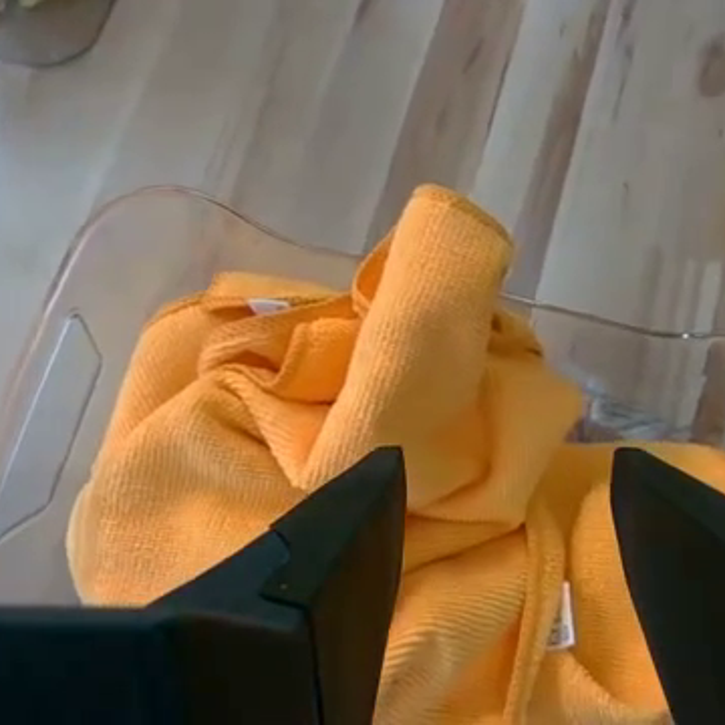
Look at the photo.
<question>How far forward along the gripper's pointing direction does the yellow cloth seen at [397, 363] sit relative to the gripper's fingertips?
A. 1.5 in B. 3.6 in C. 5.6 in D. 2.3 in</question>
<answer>B</answer>
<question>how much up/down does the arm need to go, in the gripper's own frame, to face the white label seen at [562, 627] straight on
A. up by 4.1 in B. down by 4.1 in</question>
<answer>B</answer>
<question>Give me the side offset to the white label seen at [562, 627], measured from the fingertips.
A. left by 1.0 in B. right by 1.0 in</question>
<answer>B</answer>
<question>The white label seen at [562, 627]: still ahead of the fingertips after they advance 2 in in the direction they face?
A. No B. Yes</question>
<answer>B</answer>
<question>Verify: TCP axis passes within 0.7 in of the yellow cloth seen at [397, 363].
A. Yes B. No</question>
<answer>B</answer>
